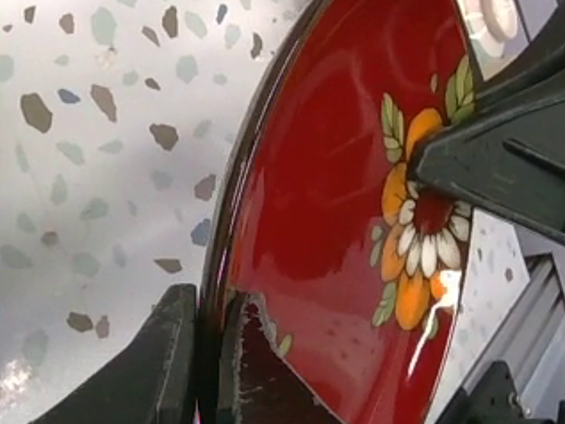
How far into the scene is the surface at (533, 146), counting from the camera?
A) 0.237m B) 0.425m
A
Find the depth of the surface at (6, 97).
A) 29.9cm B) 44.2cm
A
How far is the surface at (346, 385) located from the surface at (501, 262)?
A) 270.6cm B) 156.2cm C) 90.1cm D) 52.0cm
D
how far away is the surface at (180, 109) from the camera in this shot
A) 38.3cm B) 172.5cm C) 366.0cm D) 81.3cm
A
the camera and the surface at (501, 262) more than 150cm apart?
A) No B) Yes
A
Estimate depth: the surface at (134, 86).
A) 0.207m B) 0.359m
B
